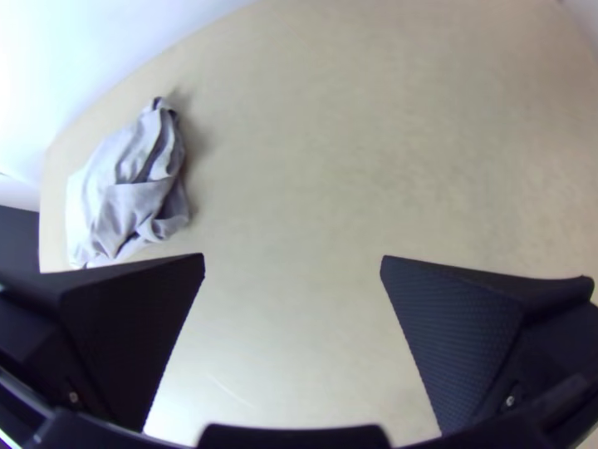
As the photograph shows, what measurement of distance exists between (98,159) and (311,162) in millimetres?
326

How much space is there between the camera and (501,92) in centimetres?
20.9

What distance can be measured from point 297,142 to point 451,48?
7.90 inches

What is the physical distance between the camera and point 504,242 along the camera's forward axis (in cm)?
20.8

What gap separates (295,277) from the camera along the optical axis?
0.912 ft

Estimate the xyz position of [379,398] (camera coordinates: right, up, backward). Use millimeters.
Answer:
(79, -175, -237)

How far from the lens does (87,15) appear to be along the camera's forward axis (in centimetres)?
27.0

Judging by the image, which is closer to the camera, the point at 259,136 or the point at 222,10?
the point at 259,136

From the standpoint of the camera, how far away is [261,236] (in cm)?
29.4

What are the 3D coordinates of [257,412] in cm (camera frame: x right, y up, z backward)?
(-4.7, -22.6, -28.3)

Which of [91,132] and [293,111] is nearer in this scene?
[293,111]

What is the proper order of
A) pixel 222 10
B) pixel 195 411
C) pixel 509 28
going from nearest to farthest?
1. pixel 509 28
2. pixel 195 411
3. pixel 222 10

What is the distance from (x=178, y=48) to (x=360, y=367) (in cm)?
51.9

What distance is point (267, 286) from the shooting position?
0.946 ft

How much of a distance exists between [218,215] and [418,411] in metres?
0.304

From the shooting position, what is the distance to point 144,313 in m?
0.067

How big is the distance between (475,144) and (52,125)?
2.920ft

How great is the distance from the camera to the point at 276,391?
27.7cm

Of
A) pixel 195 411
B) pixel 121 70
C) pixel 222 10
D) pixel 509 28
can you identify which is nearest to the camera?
pixel 509 28

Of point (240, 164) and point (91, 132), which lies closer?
point (240, 164)

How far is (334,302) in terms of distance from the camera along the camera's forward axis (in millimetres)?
262

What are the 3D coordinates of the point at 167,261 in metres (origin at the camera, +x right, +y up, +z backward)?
(-0.040, -0.012, -0.082)

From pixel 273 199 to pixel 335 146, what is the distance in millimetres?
83
